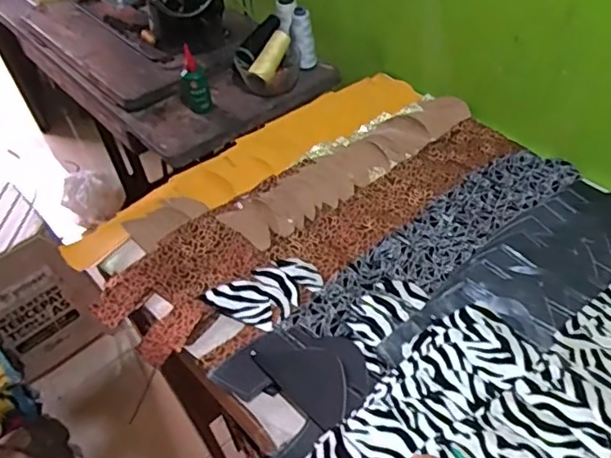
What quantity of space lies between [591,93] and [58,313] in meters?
1.345

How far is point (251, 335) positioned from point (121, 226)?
27.8cm

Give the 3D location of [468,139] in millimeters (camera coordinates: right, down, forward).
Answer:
(273, -150, 928)

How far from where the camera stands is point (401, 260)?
757mm

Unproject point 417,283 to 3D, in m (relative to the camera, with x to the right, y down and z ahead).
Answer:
(0.148, 0.072, 0.731)

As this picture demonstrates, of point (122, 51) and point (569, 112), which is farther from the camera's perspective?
point (122, 51)

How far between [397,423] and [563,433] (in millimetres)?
172

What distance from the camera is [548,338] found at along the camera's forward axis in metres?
0.637

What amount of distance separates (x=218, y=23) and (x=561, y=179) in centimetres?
77.4

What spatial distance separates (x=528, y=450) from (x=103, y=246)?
0.621 metres

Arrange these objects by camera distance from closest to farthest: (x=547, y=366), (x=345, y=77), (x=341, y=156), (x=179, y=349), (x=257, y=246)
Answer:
(x=547, y=366) < (x=179, y=349) < (x=257, y=246) < (x=341, y=156) < (x=345, y=77)

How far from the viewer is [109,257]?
832 mm

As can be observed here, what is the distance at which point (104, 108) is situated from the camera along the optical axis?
1.170 meters

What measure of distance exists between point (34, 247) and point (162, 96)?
1.894ft

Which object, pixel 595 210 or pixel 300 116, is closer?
pixel 595 210

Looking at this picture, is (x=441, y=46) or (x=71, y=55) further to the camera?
(x=71, y=55)

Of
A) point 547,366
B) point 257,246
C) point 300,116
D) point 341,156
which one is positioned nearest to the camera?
point 547,366

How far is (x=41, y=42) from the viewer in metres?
1.309

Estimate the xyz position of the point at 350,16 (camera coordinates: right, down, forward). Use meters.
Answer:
(0.091, -0.423, 1.137)

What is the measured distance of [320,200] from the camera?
2.819 feet

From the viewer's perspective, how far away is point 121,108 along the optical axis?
43.27 inches

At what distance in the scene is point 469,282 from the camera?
27.60 inches

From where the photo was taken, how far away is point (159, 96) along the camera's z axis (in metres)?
1.122
